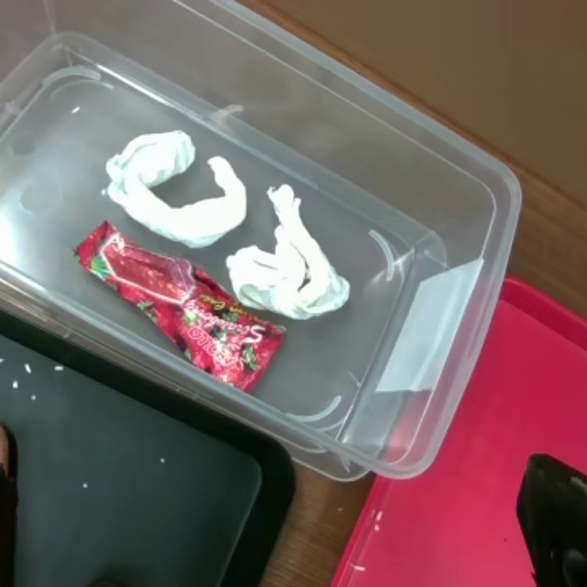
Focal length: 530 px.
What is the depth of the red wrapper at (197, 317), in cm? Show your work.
Physical size ≈ 13.4 cm
Opposite edges: (88, 237), (266, 367)
Size in the image = √((266 - 88)² + (367 - 237)²) = 220 px
Distance = focal length · physical size / size in the image = 530 · 13.4 / 220 = 32.3 cm
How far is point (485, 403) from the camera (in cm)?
36.6
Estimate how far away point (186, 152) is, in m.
0.349
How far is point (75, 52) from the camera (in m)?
0.364
